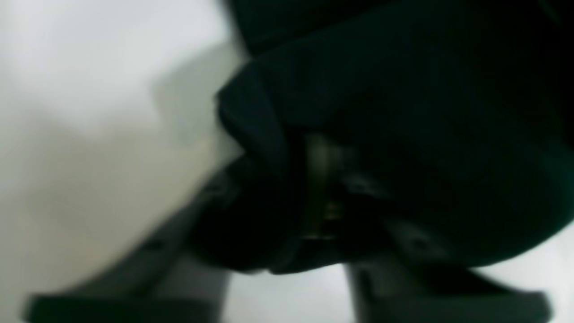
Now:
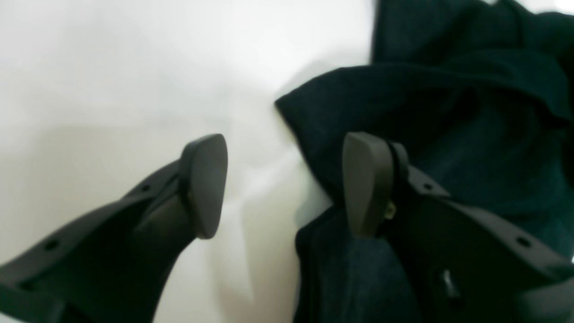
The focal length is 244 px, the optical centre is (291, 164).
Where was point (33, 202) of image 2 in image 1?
out of view
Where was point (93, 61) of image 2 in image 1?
out of view
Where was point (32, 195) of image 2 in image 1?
out of view
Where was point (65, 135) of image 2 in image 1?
out of view
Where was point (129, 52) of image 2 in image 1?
out of view
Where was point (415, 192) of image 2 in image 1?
on the gripper
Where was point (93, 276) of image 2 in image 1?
on the gripper
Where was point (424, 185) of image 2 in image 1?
on the gripper
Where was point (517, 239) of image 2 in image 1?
on the gripper
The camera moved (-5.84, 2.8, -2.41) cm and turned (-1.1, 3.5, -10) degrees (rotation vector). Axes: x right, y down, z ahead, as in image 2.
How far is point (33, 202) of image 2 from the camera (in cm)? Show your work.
Same point in image 1: out of view, so can't triangulate
Depth ≈ 10.8 cm
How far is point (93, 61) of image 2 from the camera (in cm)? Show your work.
Same point in image 1: out of view, so can't triangulate
Depth ≈ 11.5 cm
